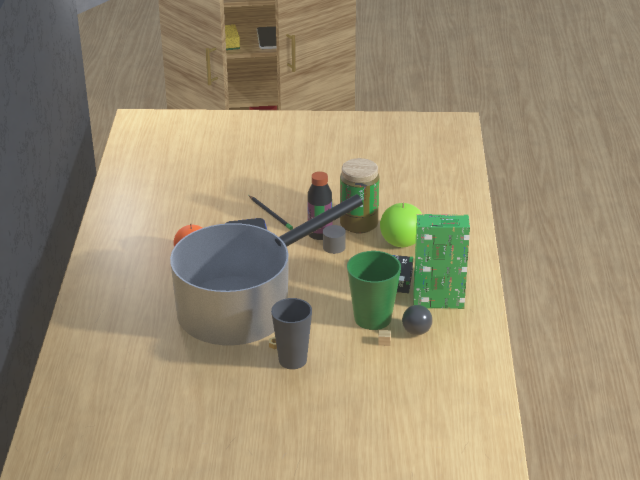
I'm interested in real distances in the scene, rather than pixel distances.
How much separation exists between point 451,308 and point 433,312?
0.110 ft

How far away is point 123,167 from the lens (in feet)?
8.877

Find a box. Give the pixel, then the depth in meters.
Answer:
(441, 260), 2.255 meters

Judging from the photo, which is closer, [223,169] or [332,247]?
[332,247]

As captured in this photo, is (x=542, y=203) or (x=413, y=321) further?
(x=542, y=203)

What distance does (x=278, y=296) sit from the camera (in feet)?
7.321

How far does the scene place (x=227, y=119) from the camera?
2865mm

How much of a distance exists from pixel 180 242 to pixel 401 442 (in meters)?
0.536

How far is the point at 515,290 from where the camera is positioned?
3616 mm

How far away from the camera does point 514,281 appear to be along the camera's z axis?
3.650 meters

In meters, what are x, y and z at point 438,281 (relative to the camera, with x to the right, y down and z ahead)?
(0.203, 0.071, 2.280)

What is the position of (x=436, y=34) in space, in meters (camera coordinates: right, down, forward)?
(0.431, -0.759, 4.909)

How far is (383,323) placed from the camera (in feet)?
7.421

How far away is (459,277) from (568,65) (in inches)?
102.34

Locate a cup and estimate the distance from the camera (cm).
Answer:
(373, 287), 219.9 cm

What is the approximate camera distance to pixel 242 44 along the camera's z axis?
4067 millimetres

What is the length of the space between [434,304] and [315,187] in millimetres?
320

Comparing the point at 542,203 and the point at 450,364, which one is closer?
the point at 450,364

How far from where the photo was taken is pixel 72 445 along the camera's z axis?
203.9cm
